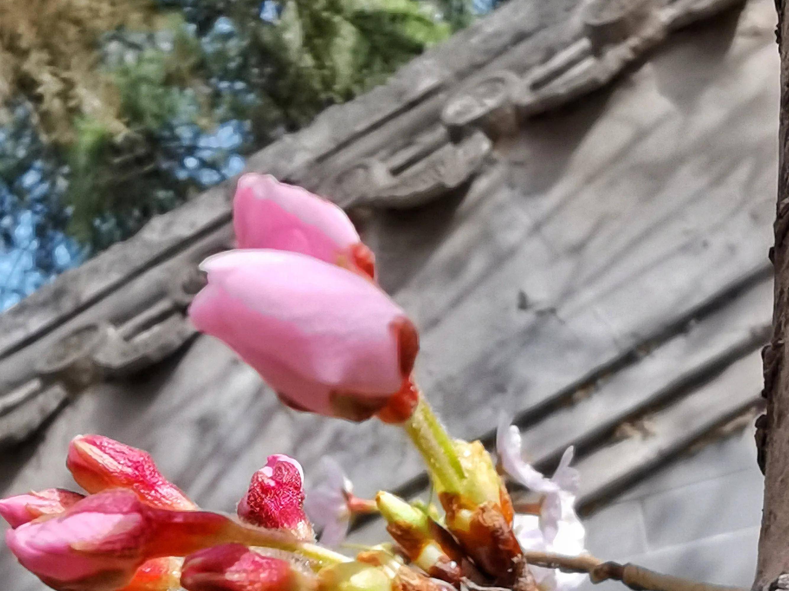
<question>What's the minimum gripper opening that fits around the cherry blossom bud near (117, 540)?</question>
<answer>1.0 cm</answer>
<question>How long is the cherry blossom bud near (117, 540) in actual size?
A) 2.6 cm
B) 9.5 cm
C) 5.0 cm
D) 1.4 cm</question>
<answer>A) 2.6 cm</answer>
